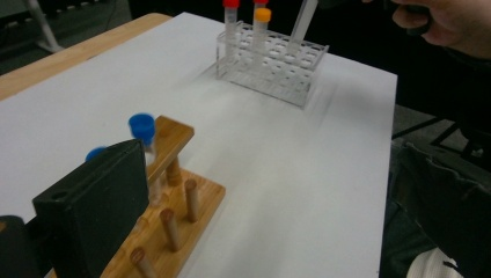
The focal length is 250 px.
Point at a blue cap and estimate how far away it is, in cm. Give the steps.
Position in the image: (141, 123)
Edges: (131, 129), (154, 129)
Size in pixels = 154 − 131 = 23 px
Physical size ≈ 1.4 cm
Distance = focal length × physical size ÷ size in pixels = 250 × 1.4 ÷ 23 = 15.2 cm
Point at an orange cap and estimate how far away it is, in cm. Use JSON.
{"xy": [263, 13], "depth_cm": 32.9}
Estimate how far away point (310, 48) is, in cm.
39.1
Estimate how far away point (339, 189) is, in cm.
28.9
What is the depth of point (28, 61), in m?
1.44
